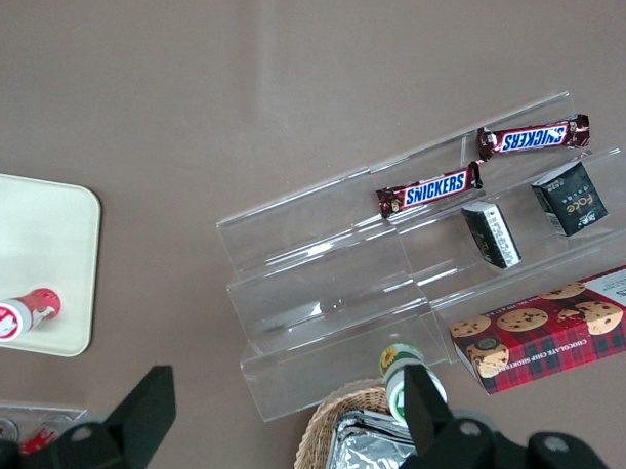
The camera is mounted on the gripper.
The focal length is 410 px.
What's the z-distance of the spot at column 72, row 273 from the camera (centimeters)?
Depth: 60.0 cm.
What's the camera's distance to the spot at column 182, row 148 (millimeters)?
575 mm from the camera.
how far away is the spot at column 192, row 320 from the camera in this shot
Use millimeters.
I'd say 610 mm.
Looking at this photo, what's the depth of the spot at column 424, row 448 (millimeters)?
Close to 115 mm.
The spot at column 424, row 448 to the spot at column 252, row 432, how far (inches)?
Just about 23.0 in.
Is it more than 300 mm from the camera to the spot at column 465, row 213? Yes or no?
Yes.
